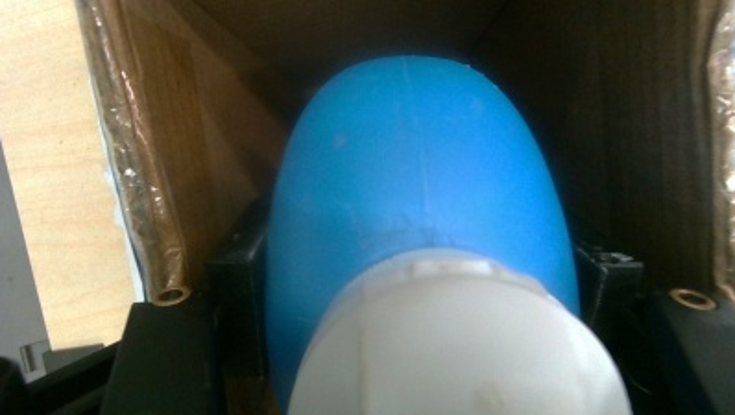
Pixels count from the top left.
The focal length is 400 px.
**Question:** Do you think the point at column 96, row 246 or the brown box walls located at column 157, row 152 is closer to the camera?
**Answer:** brown box walls located at column 157, row 152

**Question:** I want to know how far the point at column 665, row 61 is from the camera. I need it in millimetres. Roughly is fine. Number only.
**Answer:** 61

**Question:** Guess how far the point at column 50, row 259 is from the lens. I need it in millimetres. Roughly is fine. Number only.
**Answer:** 268

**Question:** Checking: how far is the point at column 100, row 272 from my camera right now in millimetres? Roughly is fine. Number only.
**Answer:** 266

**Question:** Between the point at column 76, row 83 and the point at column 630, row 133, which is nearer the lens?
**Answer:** point at column 630, row 133

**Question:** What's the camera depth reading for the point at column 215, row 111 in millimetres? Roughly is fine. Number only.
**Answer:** 90

